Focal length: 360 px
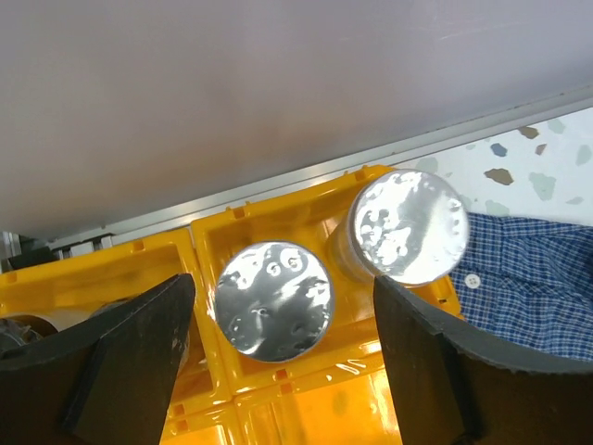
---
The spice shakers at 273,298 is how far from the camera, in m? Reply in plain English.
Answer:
The z-distance from the camera to the spice shakers at 273,298 is 0.17m.
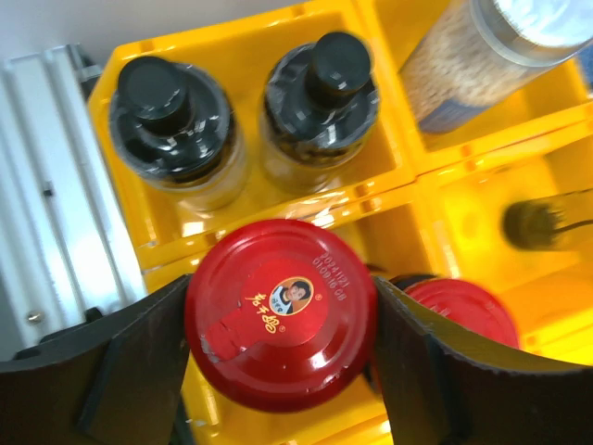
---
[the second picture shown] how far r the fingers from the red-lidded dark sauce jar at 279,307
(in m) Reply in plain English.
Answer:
Measured at the fingertips, my distance to the red-lidded dark sauce jar at 279,307 is 0.03m.
